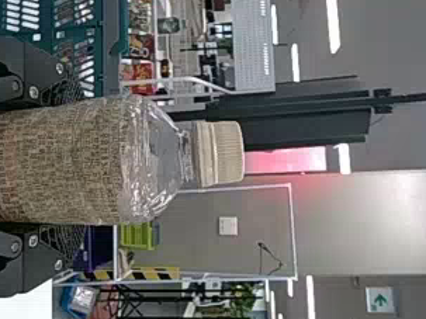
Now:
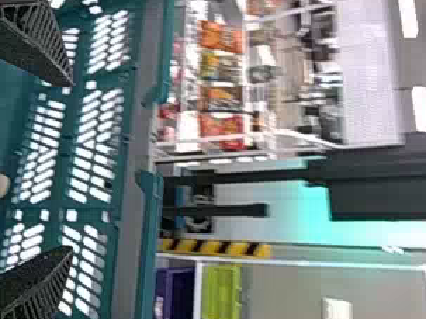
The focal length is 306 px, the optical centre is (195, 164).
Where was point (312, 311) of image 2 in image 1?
[210, 228]
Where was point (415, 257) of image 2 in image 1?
[282, 179]
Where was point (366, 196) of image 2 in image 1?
[249, 131]
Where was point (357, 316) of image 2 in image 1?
[241, 227]
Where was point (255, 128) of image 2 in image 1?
[163, 74]
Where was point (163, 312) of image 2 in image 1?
[85, 243]
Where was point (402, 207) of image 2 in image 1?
[273, 138]
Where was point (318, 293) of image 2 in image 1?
[214, 213]
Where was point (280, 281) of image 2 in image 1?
[184, 208]
